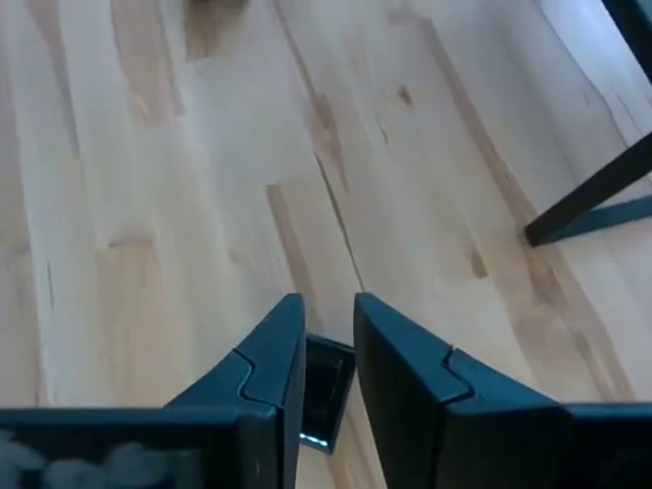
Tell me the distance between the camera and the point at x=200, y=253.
312 millimetres
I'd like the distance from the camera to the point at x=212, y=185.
328 millimetres
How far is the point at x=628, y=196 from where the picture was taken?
336 millimetres
